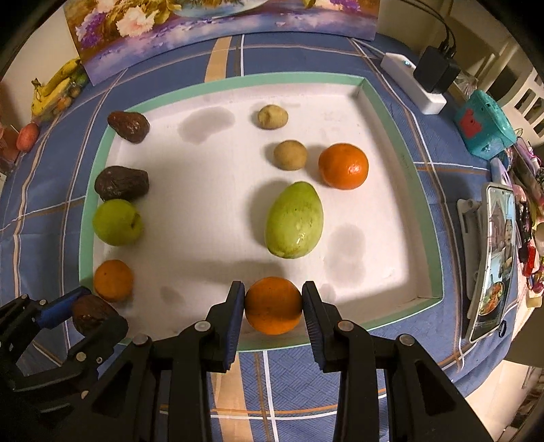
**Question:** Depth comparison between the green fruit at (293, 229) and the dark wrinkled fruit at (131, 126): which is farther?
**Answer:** the dark wrinkled fruit

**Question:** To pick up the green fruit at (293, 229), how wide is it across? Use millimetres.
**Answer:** 34 millimetres

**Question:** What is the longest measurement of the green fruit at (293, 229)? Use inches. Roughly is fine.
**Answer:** 2 inches

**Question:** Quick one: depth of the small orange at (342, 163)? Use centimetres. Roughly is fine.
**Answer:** 13 centimetres

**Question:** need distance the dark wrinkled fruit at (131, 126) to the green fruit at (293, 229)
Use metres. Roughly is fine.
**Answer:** 0.19 metres

